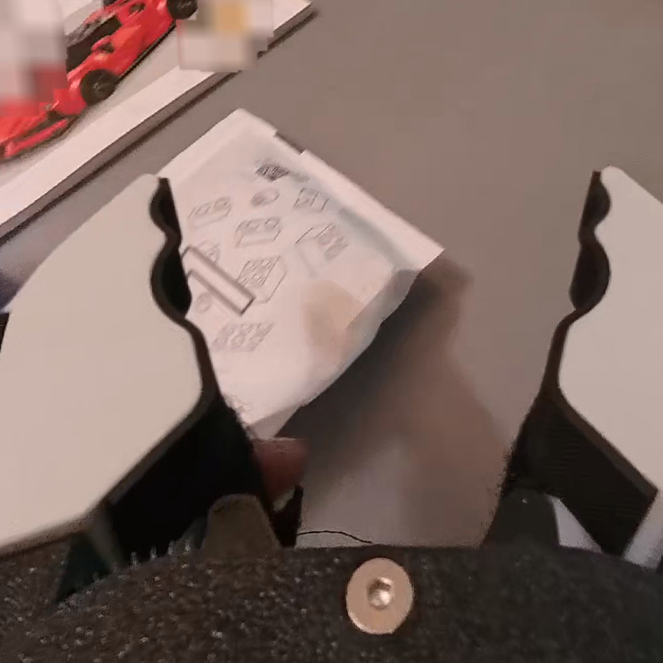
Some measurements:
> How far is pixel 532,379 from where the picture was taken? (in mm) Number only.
203
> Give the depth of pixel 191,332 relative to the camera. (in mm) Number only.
87
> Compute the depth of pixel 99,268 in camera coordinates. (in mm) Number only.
98
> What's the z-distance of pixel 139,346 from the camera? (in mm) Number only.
85
